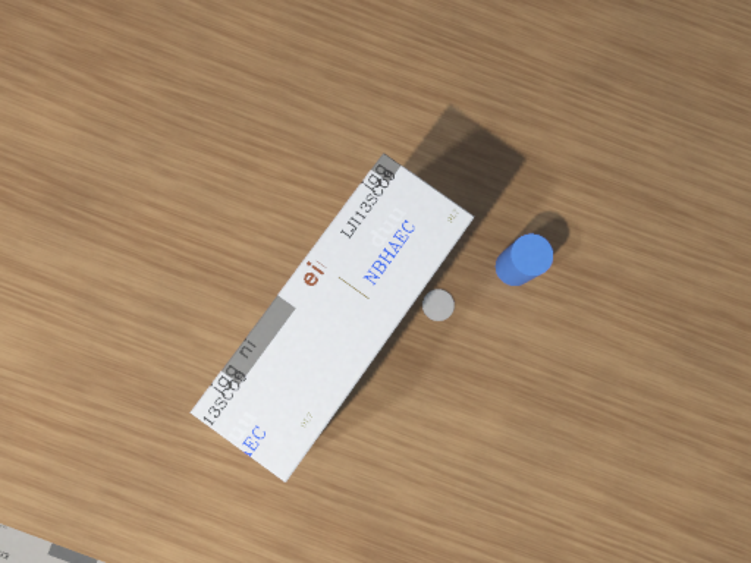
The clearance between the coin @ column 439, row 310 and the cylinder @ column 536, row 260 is 1.3 in.
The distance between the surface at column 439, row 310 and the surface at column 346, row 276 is 4.9 in.
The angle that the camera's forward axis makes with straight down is 9°.
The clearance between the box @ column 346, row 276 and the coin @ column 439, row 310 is 0.2 in.
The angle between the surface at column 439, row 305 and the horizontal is 0°.
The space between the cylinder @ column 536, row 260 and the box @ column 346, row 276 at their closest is 1.4 in.
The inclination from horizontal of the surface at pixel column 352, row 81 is 0°.
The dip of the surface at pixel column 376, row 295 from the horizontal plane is 0°.
